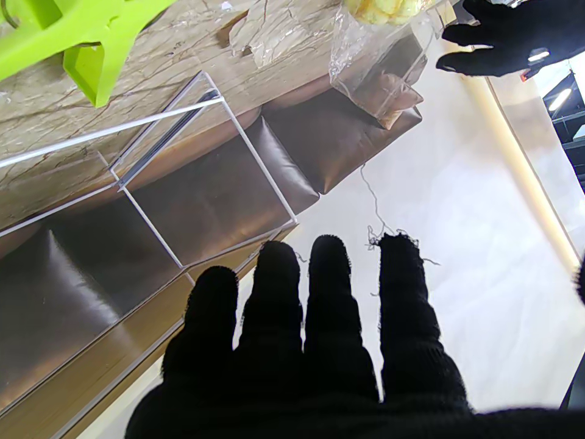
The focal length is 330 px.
Prompt: I want to know how far the spot at column 436, row 142 is from the spot at column 251, row 205. Measure in m.
Response: About 0.572 m.

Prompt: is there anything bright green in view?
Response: Yes, there's a bright lime-green object at the top left.

Prompt: Distance of the spot near column 50, row 36 from the lens in m?
Response: It's about 0.129 m away.

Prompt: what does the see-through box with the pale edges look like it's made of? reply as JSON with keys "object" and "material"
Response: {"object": "see-through box", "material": "clear plastic"}

Prompt: What is the Euclidean distance between the spot near column 50, row 36 and the spot at column 30, row 258 in m?
Response: The distance is about 0.469 m.

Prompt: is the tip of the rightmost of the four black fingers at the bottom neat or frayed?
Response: It's frayed, with loose threads sticking out of the tip.

Prompt: Seen from the camera, which is farther off, the spot at column 30, row 258 or the spot at column 436, row 142?
Response: Probably the spot at column 436, row 142.

